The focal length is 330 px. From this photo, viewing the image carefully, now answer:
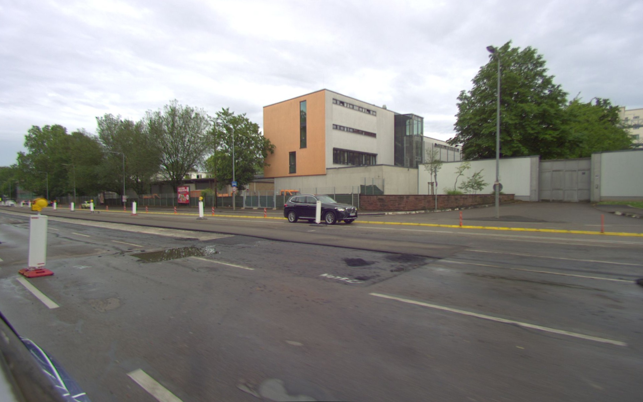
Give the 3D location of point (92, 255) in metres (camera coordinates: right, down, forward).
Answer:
(-6.61, 1.60, 9.87)

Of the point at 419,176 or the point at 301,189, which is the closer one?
the point at 419,176

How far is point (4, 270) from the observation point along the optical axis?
7.97m

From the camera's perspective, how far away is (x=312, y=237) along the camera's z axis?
13.0 meters

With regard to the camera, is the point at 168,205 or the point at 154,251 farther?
the point at 168,205

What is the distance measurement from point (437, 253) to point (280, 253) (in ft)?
14.6

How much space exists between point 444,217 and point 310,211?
11843mm

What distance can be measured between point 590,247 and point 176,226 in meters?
19.0

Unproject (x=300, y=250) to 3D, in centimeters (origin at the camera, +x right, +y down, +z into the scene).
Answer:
(-49, 152, 1027)

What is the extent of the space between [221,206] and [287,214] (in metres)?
29.3

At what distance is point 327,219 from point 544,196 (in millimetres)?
25957

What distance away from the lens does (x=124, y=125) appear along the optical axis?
77.6 metres

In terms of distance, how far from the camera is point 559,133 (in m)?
33.5

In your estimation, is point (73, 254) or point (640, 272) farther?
point (73, 254)

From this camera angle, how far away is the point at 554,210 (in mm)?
25160

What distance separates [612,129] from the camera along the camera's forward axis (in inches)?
1660

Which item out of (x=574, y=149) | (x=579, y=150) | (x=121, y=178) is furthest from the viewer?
(x=121, y=178)

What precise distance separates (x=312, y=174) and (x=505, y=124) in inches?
857

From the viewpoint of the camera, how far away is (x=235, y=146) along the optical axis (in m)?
44.1

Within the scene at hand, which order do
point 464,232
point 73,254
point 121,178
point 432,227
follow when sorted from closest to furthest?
point 73,254 < point 464,232 < point 432,227 < point 121,178

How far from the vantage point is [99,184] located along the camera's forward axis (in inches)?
2500

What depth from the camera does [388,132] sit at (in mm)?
51239

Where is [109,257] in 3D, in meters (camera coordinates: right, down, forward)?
(-5.95, 1.61, 9.62)
